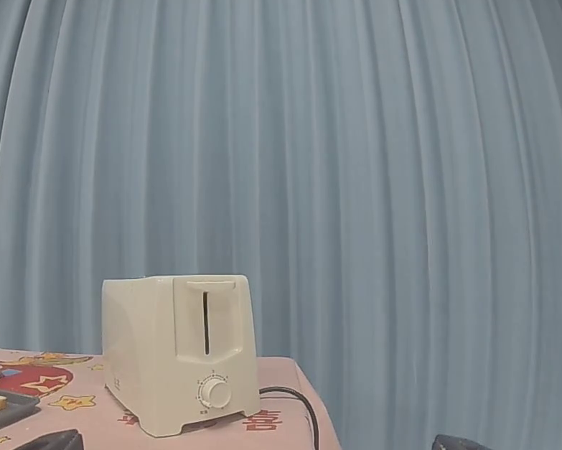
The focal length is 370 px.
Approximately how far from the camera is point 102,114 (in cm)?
129.5

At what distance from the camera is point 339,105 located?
1.335 meters

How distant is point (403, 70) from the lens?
4.474 feet

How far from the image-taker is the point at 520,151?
1317 millimetres

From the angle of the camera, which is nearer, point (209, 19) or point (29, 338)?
point (29, 338)

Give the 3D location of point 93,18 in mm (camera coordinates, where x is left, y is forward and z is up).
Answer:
(780, 1383, 897)

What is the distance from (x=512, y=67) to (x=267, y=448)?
5.502 feet

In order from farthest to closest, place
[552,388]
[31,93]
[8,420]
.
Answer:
[31,93], [552,388], [8,420]

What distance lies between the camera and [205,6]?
1372 mm

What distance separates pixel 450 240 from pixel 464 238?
0.186ft

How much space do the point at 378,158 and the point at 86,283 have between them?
3.675ft

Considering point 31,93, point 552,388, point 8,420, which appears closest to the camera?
point 8,420

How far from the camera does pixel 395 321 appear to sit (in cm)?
123.6

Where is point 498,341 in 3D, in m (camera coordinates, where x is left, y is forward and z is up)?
(-0.792, 1.214, -0.409)

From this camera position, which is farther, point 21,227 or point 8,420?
point 21,227

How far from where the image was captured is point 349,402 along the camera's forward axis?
118.8 cm

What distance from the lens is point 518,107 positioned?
1.343 m

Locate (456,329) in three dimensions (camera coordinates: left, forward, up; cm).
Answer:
(-61.9, 122.3, -35.7)

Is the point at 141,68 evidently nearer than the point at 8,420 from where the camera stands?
No

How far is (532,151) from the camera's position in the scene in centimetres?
132.1

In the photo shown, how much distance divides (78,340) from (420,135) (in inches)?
56.81

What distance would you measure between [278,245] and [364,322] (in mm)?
391

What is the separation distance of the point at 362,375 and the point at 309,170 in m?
0.724
